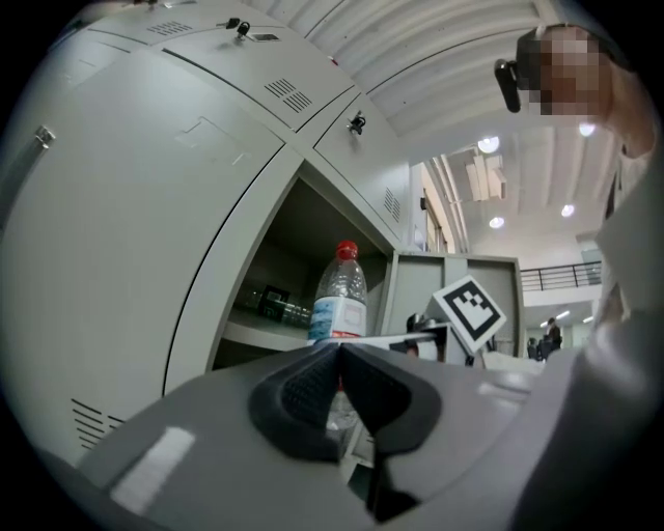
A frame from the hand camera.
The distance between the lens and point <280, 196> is 17 centimeters.
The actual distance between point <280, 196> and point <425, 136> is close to 151 centimeters.
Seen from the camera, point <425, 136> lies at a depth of 96 centimeters.
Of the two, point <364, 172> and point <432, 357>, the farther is point <364, 172>.
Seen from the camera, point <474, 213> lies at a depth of 420 centimeters.
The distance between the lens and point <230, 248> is 12 centimeters.
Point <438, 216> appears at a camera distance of 447 centimeters.
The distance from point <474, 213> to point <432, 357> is 657 centimeters.
